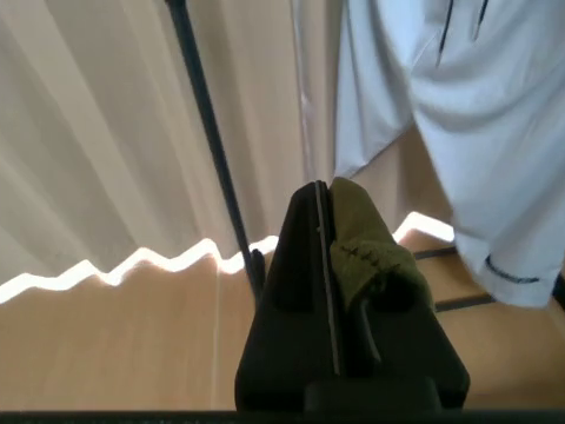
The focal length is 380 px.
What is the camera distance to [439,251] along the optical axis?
1.052 meters

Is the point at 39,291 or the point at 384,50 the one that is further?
the point at 39,291

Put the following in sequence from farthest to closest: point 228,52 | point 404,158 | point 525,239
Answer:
point 404,158 > point 228,52 > point 525,239

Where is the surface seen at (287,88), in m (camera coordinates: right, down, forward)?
(0.009, -0.241, 0.754)

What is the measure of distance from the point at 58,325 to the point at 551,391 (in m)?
1.221

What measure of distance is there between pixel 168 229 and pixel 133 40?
481 millimetres

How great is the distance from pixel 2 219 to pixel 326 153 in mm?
801

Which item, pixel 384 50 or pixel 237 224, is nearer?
pixel 384 50

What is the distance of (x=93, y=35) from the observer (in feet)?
2.221

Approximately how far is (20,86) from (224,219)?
1.661 feet

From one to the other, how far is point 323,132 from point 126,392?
0.762 metres

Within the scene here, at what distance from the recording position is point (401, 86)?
0.677m

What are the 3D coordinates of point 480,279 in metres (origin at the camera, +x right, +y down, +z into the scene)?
(0.368, 0.125, 0.706)

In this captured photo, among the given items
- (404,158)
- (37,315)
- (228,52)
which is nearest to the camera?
(228,52)

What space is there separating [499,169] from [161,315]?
894 mm

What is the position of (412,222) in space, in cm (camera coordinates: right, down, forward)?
(35.9, 2.6, 106.3)

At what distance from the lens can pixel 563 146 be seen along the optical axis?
1.555 feet

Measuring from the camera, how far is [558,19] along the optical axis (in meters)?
0.423

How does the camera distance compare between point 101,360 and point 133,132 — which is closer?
point 133,132

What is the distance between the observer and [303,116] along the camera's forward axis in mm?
792

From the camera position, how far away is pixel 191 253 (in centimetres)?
114.0

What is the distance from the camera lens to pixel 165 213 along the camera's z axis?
3.277 ft

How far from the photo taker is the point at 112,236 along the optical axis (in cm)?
108.0
